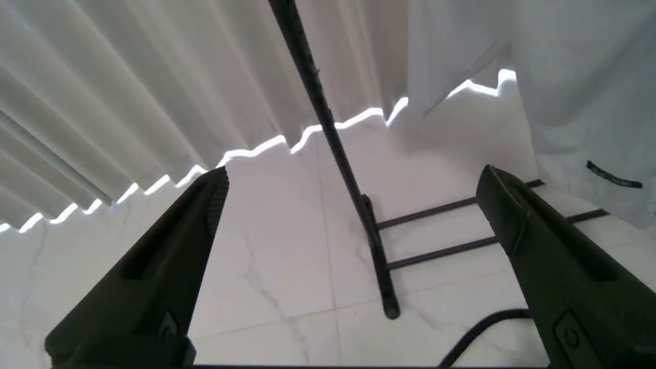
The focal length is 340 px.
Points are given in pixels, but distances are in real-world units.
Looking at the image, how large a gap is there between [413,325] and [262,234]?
582mm

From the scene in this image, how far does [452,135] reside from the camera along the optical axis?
3.909 feet

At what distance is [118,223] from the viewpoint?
1.438 meters

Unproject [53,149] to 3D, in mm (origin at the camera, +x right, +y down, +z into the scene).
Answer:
(-1085, -146, 1310)

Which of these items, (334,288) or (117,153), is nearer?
(334,288)

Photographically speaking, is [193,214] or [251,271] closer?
[193,214]

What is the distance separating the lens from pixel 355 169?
1215mm

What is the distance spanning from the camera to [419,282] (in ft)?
2.928

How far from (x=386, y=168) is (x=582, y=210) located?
0.574m

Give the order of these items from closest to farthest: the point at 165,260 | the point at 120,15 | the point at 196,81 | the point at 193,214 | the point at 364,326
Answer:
the point at 165,260 < the point at 193,214 < the point at 364,326 < the point at 120,15 < the point at 196,81

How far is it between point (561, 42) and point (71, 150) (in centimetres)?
161.8

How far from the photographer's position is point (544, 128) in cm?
63.3

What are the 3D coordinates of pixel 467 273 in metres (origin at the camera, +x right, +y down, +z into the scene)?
(0.371, 0.229, 0.868)

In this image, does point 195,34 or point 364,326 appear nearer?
point 364,326

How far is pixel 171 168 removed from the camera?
143.8 centimetres

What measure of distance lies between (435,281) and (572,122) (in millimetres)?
492

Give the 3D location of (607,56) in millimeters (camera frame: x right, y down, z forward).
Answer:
(408, -187, 478)

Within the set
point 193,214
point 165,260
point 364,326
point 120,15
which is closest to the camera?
point 165,260

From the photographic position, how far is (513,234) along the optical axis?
0.175 m

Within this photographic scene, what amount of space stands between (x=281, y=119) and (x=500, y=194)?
1.199 m

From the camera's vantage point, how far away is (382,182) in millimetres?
1150

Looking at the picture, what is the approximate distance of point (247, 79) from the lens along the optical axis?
1.215 metres

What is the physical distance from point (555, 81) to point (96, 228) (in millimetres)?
1703
